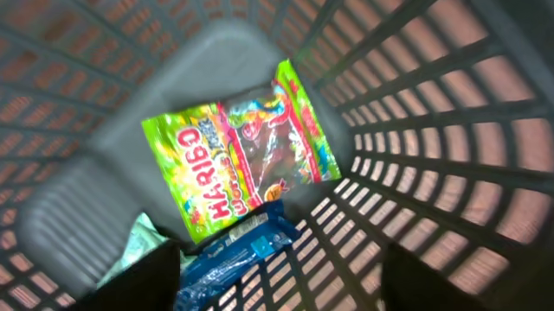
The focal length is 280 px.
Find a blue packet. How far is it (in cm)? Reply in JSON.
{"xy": [234, 250], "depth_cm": 29.9}
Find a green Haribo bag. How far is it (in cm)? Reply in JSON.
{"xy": [238, 148], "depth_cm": 31.1}
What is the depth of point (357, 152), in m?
0.312
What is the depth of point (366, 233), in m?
0.217
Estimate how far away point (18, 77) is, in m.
0.185
